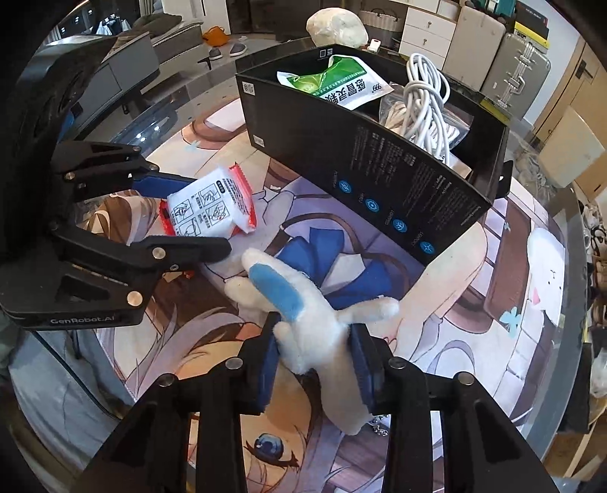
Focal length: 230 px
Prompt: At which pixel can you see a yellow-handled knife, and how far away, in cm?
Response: I can't spot any yellow-handled knife.

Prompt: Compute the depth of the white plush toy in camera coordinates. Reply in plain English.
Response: The white plush toy lies at roughly 10.7cm from the camera.

